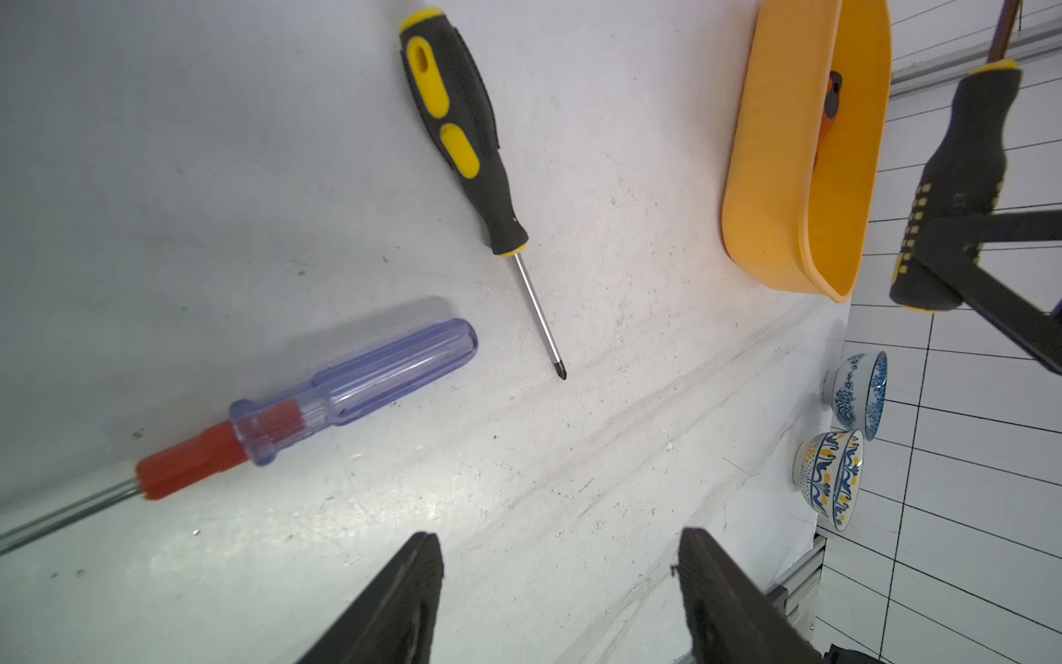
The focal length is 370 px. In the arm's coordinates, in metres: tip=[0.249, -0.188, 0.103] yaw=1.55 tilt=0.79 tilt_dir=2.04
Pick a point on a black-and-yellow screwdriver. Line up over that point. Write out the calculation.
Black-and-yellow screwdriver: at (460, 131)
Going straight down, the gripper lands at: (411, 438)
Offset right in the picture ≈ 0.014 m
Offset up in the picture ≈ 0.113 m
Picture right, in the arm's axes = (cos(yaw), sin(yaw)) = (cos(1.55), sin(1.55)) = (0.021, 1.000)
Picture up, in the arm's axes = (-sin(yaw), cos(yaw)) = (-1.000, 0.021)
Move = offset right · picture right + offset up · picture up = 0.014 · (0.021, 1.000) + 0.113 · (-1.000, 0.021) = (-0.113, 0.016) m
Goal = tip + move = (0.249, -0.188) + (-0.113, 0.016) = (0.136, -0.172) m
Distance to move = √((-0.113)² + 0.016²) = 0.114 m
Lined up before the move (within 0.02 m)? 0.114 ≥ 0.02, so no
